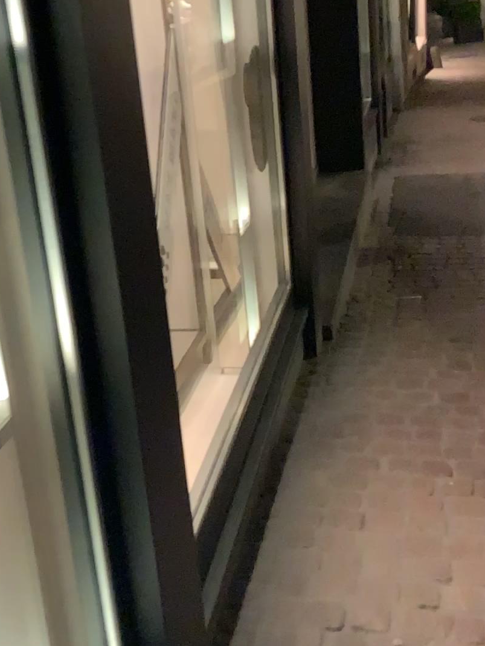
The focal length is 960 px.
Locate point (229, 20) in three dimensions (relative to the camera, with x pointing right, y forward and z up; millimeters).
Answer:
(-43, 3362, 1079)

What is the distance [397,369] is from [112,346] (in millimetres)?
2277

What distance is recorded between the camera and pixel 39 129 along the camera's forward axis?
4.28 feet

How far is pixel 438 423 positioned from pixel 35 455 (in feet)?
6.13

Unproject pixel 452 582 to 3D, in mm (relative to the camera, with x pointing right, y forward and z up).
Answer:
(483, 2320, -600)

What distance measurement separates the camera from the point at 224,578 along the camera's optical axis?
2.37 metres

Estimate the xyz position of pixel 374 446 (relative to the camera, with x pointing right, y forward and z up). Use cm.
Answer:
(40, 301, -38)

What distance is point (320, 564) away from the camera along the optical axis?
2.42 meters

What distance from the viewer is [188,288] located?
364 cm

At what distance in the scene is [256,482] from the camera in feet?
8.94

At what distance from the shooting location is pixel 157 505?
5.56 feet

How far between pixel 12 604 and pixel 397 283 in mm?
2852

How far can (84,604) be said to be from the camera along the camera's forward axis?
1.62 m

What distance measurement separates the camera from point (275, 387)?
3.06 m

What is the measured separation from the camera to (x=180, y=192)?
11.8 ft
